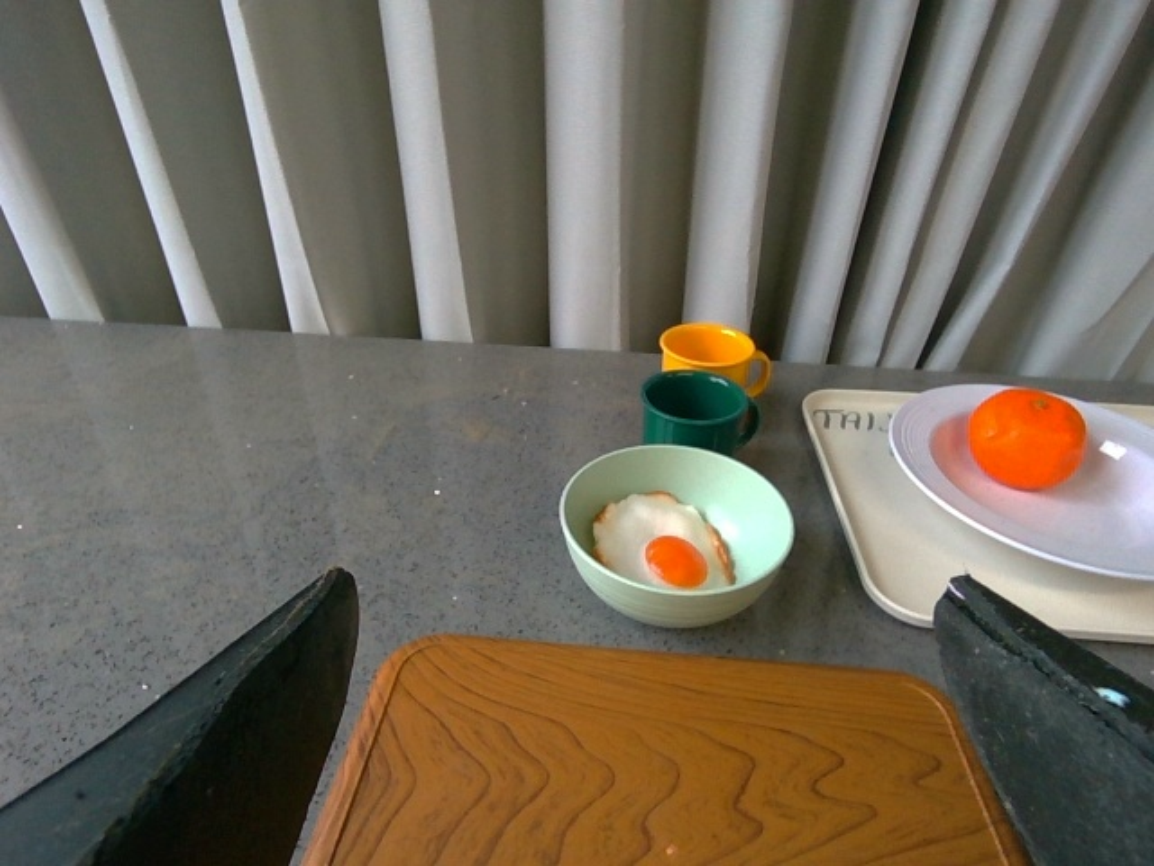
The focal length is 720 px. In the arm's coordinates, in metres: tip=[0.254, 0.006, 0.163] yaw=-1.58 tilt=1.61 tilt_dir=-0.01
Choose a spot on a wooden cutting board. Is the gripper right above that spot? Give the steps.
Wooden cutting board: pixel (518, 753)
Where the gripper would land: below the image
Error right in the image ≈ -0.029 m
Error up in the image ≈ 0.145 m
Image right, in the arm's axes = (cos(yaw), sin(yaw)) = (cos(-1.58), sin(-1.58)) = (-0.009, -1.000)
Image up, in the arm's axes = (-sin(yaw), cos(yaw)) = (1.000, -0.009)
Move = error right × image right + error up × image up = -0.029 × (-0.009, -1.000) + 0.145 × (1.000, -0.009) = (0.145, 0.028) m
Goal = tip + move = (0.254, 0.006) + (0.145, 0.028) = (0.399, 0.034) m
Length of the move = √(0.145² + 0.028²) = 0.148 m
Lined up (within 0.02 m)? 0.148 ≥ 0.02, so no
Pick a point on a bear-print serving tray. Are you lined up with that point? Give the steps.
Bear-print serving tray: pixel (911, 545)
Where the gripper would land: below the image
Error right in the image ≈ 0.219 m
Error up in the image ≈ 0.307 m
Image right, in the arm's axes = (cos(yaw), sin(yaw)) = (cos(-1.58), sin(-1.58)) = (-0.009, -1.000)
Image up, in the arm's axes = (-sin(yaw), cos(yaw)) = (1.000, -0.009)
Move = error right × image right + error up × image up = 0.219 × (-0.009, -1.000) + 0.307 × (1.000, -0.009) = (0.305, -0.222) m
Goal = tip + move = (0.254, 0.006) + (0.305, -0.222) = (0.559, -0.216) m
Length of the move = √(0.305² + (-0.222)²) = 0.377 m
Lined up (within 0.02 m)? 0.377 ≥ 0.02, so no
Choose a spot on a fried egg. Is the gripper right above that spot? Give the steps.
Fried egg: pixel (655, 540)
Where the gripper would land: below the image
Error right in the image ≈ 0.044 m
Error up in the image ≈ 0.277 m
Image right, in the arm's axes = (cos(yaw), sin(yaw)) = (cos(-1.58), sin(-1.58)) = (-0.009, -1.000)
Image up, in the arm's axes = (-sin(yaw), cos(yaw)) = (1.000, -0.009)
Move = error right × image right + error up × image up = 0.044 × (-0.009, -1.000) + 0.277 × (1.000, -0.009) = (0.277, -0.046) m
Goal = tip + move = (0.254, 0.006) + (0.277, -0.046) = (0.531, -0.040) m
Length of the move = √(0.277² + (-0.046)²) = 0.281 m
Lined up (within 0.02 m)? 0.281 ≥ 0.02, so no
